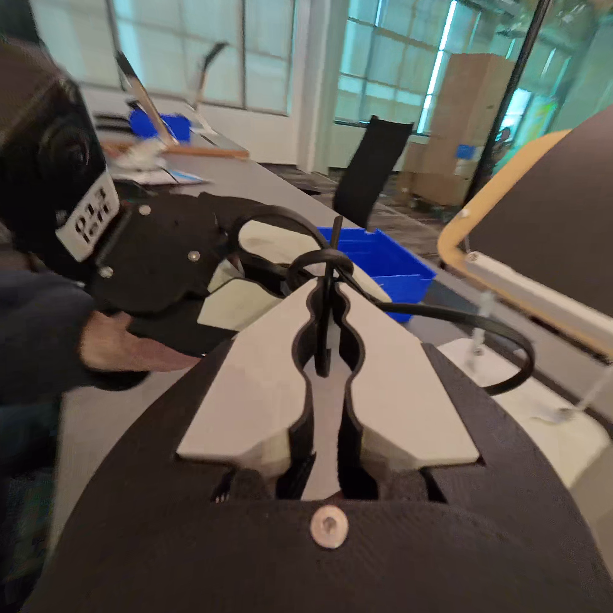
Not the pixel distance, the real one: how far is the point at (261, 222) from the point at (481, 7)? I need it in m. No need to be exact.
7.1 m

How far into the scene is the point at (481, 7), counting from the camera? I need it in m. No need to be exact.
4.8 m

Which is further into the scene, the point at (309, 77) or the point at (365, 139)?
the point at (309, 77)

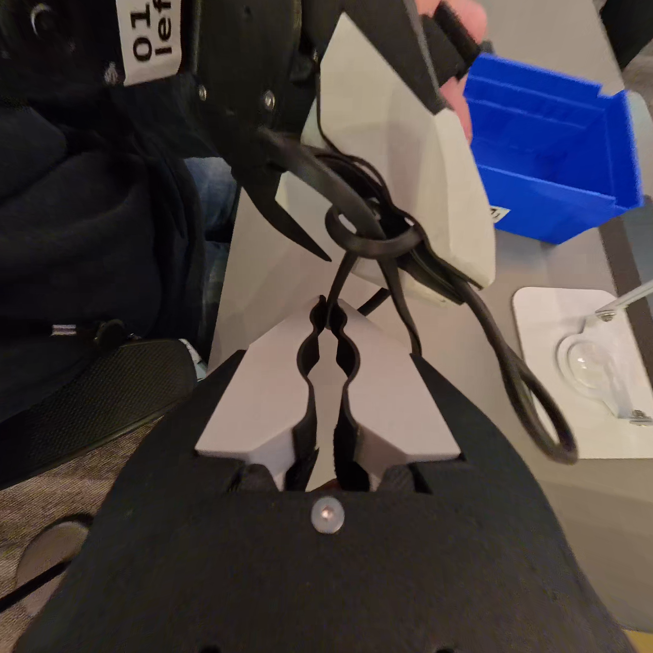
Not the pixel distance, the real one: how far is the point at (517, 394) from the grey table at (583, 530)? I need it in m. No need to be exact.
0.4 m

How far into the scene is the grey table at (583, 530), counting from the camera? I need it in m. No need to be exact.
0.3 m

Which is further into the scene, the point at (175, 227) or the point at (259, 47)?
the point at (175, 227)

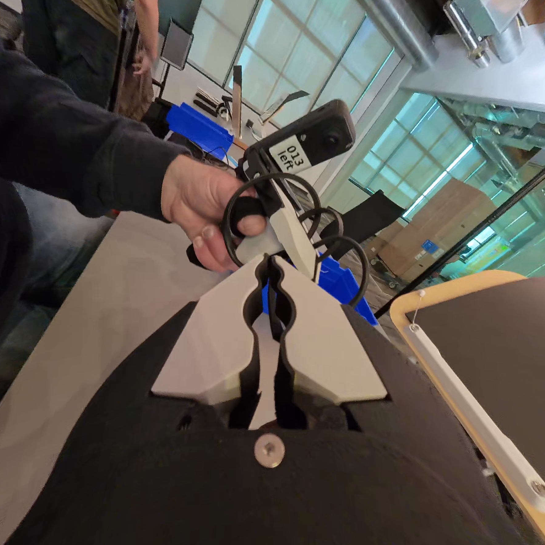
Not the pixel distance, the real one: how far is the point at (213, 24) from the white printed label at (289, 157)? I need it in m. No need to be exact.
5.2 m

How far into the scene is the point at (213, 24), counting from the camera? I need it in m. No need to be exact.
3.9 m

Which is further into the scene, the white printed label at (289, 157) or the point at (69, 258)?
the point at (69, 258)

